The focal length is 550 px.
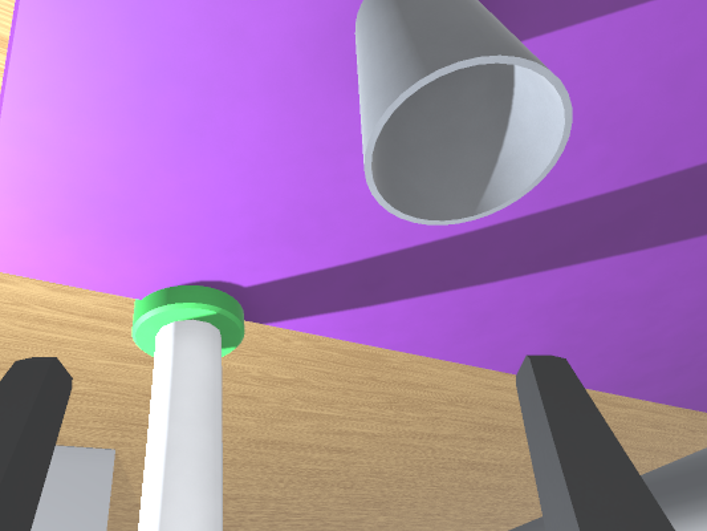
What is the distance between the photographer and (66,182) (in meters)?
0.337

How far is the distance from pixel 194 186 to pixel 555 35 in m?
0.232

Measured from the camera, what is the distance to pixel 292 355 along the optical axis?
224.8cm

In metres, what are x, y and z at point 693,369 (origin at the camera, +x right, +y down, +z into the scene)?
(0.433, 0.133, 0.718)

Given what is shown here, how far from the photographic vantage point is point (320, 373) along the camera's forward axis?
2406 millimetres

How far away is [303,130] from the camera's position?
0.336 m

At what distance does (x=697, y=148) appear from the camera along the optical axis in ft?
1.320

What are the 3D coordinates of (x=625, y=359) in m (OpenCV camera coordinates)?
(0.321, 0.111, 0.662)

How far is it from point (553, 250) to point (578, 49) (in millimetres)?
188

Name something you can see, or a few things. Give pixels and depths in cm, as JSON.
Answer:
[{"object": "cup", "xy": [459, 116], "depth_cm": 29.0}]

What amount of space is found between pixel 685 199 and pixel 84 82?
43.5cm

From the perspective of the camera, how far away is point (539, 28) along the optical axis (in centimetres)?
30.9

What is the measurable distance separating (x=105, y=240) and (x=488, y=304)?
1.097 feet

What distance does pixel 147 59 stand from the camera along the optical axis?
0.936 feet

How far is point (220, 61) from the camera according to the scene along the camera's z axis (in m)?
0.293
